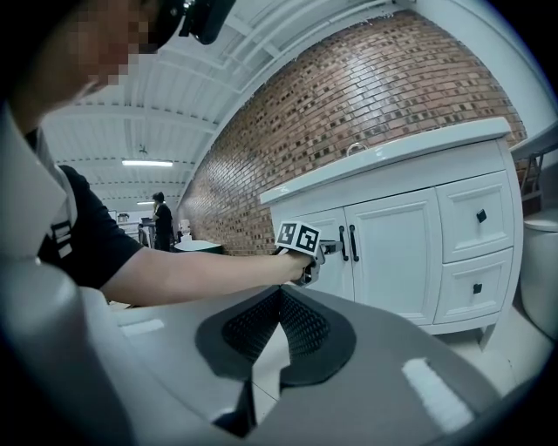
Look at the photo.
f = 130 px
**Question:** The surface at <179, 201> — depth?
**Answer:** 396.3 centimeters from the camera.

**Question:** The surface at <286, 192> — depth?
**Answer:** 53.0 centimeters from the camera.

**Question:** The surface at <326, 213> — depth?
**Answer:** 46.6 centimeters from the camera.

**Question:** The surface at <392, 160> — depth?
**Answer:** 29.5 centimeters from the camera.

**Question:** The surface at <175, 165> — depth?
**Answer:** 260.3 centimeters from the camera.

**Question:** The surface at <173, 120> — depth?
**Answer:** 148.0 centimeters from the camera.

